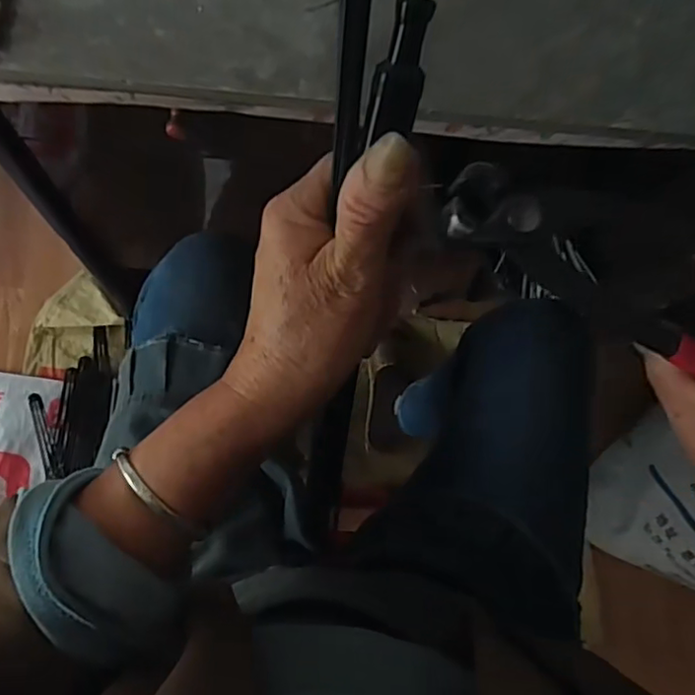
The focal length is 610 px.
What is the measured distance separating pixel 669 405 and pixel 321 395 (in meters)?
0.135

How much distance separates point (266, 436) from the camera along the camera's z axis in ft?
0.823

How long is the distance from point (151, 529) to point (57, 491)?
4.2 cm

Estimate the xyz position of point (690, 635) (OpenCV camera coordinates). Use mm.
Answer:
(619, 528, 1129)

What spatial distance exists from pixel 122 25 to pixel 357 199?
0.218 m

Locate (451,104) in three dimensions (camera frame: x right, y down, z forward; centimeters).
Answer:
(5.8, -13.9, 37.0)

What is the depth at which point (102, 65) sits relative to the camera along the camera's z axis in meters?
0.342

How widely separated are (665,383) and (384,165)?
0.451ft

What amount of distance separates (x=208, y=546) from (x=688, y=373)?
0.330 metres

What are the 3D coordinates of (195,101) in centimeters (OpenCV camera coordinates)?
(-8.9, -14.0, 35.9)

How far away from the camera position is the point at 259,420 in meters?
0.249

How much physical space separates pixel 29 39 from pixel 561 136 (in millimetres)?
315

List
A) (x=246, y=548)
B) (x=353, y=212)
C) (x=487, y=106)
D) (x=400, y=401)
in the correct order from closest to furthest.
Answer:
(x=353, y=212)
(x=487, y=106)
(x=246, y=548)
(x=400, y=401)

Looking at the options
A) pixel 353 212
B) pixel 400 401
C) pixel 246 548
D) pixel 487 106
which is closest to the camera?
pixel 353 212

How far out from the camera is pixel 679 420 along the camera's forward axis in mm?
239

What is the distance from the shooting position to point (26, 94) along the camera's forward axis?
0.351 m

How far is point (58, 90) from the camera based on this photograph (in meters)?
0.350

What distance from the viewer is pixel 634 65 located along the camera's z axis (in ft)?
1.285

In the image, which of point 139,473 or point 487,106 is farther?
point 487,106

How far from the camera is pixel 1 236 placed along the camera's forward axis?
1.088 metres

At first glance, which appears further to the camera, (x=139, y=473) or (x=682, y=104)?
(x=682, y=104)

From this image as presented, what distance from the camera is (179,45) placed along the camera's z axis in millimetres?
353
